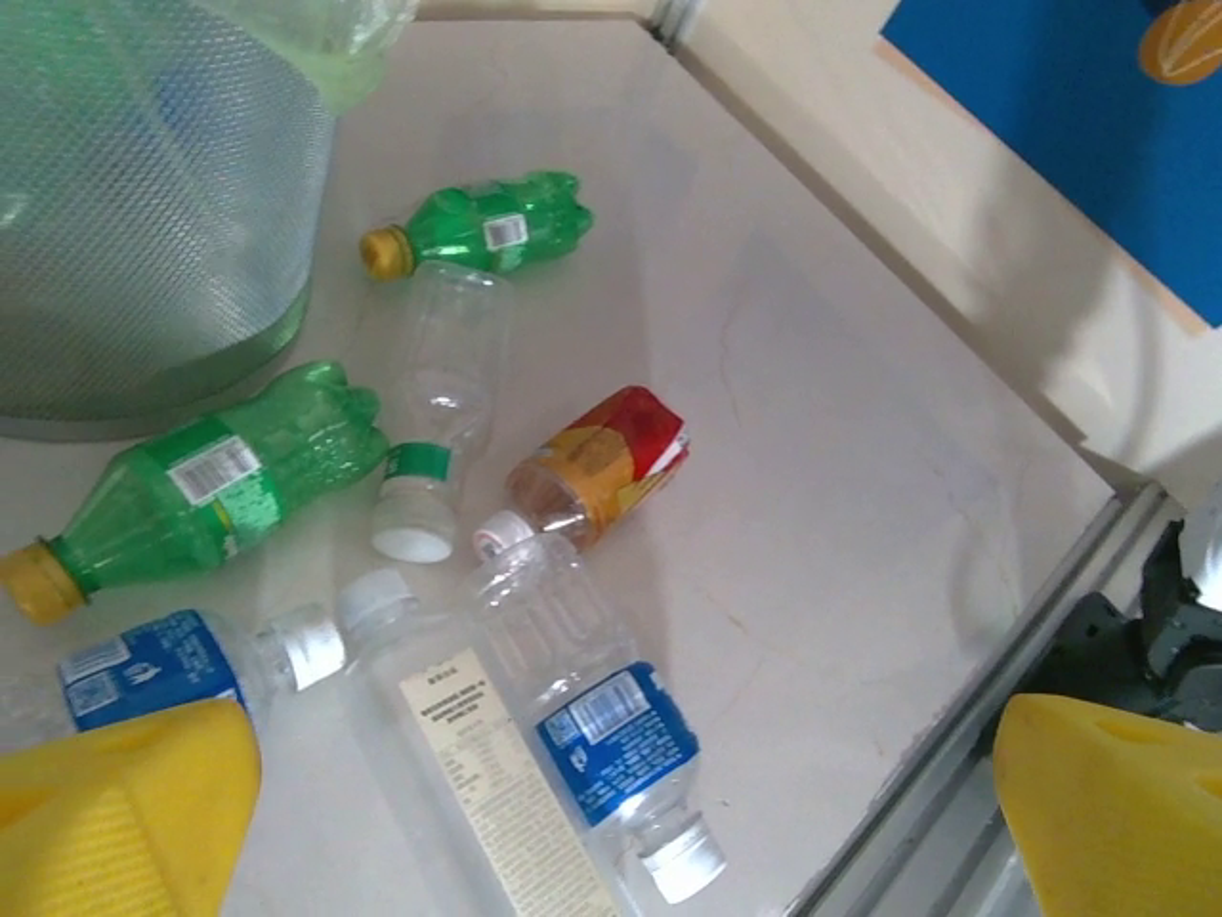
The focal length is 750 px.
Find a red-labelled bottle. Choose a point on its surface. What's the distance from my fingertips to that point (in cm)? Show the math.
Where the fingertips would meet: at (624, 737), depth: about 9.4 cm
Red-labelled bottle: at (602, 459), depth: about 38.6 cm
Forward = object depth - fingertip depth = 38.6 - 9.4 = 29.2 cm
Right of the fingertips: about -0.7 cm
Down from the fingertips: about -3.4 cm
Straight-line distance = sqrt(forward^2 + right^2 + down^2) = sqrt(29.2^2 + (-0.7)^2 + (-3.4)^2) = 29.4 cm
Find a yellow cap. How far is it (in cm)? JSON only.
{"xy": [41, 581], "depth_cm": 27.3}
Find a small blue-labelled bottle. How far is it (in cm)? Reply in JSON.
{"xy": [153, 679], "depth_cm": 25.0}
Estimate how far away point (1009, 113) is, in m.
0.69
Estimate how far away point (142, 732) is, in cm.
8.3
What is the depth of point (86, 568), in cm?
28.4
